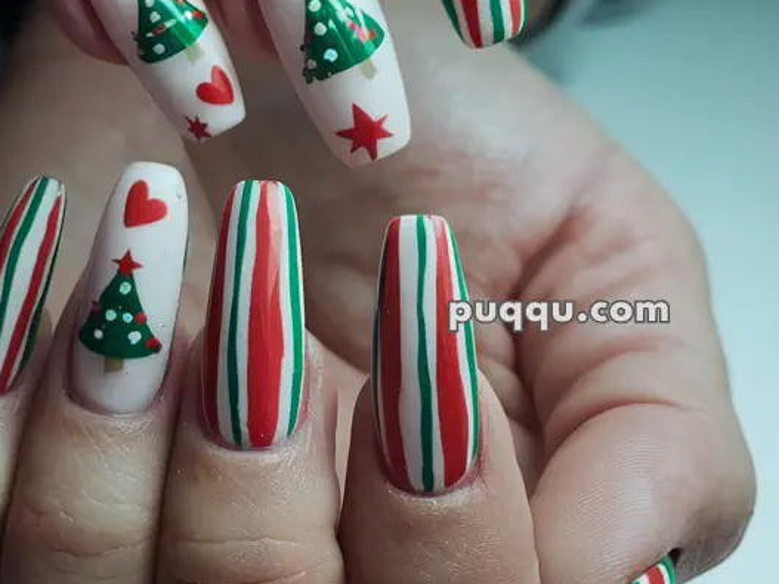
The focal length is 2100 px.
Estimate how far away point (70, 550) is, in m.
0.17
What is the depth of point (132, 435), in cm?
17.8
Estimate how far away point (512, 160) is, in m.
0.23
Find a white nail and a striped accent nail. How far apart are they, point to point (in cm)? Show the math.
White nail: at (331, 36), depth: about 17.8 cm
Striped accent nail: at (423, 360), depth: about 17.2 cm
Offset in the image plane: about 2.8 cm
Depth offset = 17.8 - 17.2 = 0.6 cm
Distance = sqrt(offset in the image plane^2 + depth offset^2) = sqrt(2.8^2 + 0.6^2) = 2.9 cm
